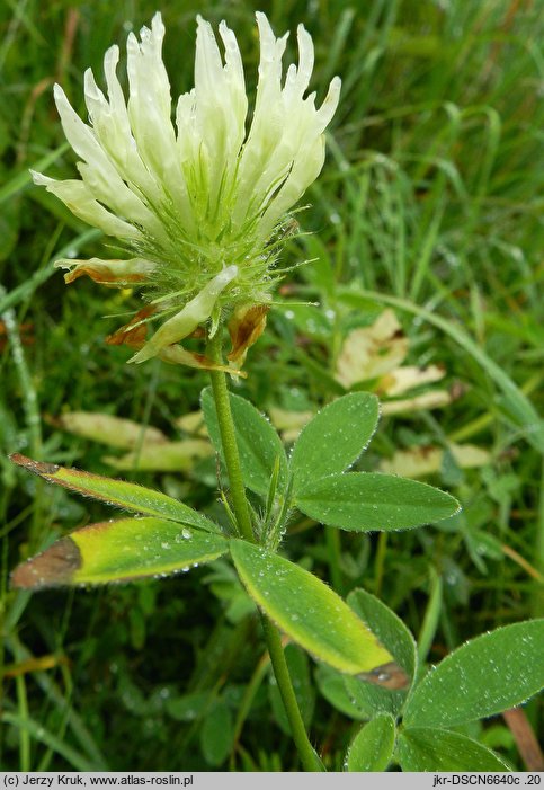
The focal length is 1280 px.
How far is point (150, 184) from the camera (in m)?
0.157
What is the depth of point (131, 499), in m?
0.152
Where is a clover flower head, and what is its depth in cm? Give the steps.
Location: (195, 182)
Opposite edges: (158, 354), (222, 23)
Size in the image = √((222 - 158)² + (354 - 23)²) = 337 px
Physical size ≈ 4.2 cm
Distance = focal length × physical size / size in the image = 1280 × 4.2 / 337 = 16.0 cm
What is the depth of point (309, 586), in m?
0.145
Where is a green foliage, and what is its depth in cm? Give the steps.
Location: (306, 610)
Opposite edges: (231, 546), (374, 666)
Size in the image = √((374 - 231)² + (666 - 546)²) = 187 px
Physical size ≈ 2.0 cm
Distance = focal length × physical size / size in the image = 1280 × 2.0 / 187 = 13.7 cm
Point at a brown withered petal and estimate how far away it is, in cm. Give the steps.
Location: (108, 271)
Opposite edges: (55, 266), (152, 272)
Size in the image = √((152 - 55)² + (272 - 266)²) = 97 px
Physical size ≈ 1.2 cm
Distance = focal length × physical size / size in the image = 1280 × 1.2 / 97 = 15.8 cm
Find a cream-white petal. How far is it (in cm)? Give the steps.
Location: (187, 316)
Opposite edges: (136, 362), (237, 269)
Size in the image = √((237 - 136)² + (362 - 269)²) = 137 px
Physical size ≈ 1.6 cm
Distance = focal length × physical size / size in the image = 1280 × 1.6 / 137 = 14.9 cm
